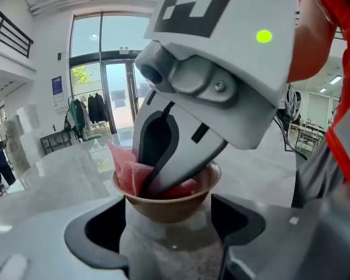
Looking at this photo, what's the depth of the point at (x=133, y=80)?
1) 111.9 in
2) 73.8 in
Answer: 1)
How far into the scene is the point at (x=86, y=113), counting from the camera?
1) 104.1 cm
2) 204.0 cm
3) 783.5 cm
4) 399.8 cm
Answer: 2)
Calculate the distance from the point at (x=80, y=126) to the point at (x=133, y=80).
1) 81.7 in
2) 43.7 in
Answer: 1)
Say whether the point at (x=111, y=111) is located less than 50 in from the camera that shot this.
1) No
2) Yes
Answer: 1)
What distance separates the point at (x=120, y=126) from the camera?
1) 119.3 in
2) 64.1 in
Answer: 1)
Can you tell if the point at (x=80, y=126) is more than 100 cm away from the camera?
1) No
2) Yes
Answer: 2)
